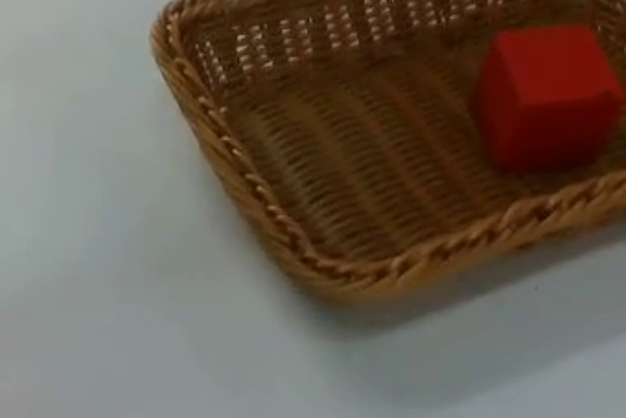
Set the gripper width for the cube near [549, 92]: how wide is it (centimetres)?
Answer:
7.6 cm.
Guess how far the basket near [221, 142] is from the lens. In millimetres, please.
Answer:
496 mm.
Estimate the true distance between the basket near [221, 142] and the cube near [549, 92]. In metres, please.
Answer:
0.154 m.
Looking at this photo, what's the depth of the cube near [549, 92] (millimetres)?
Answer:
516 mm.
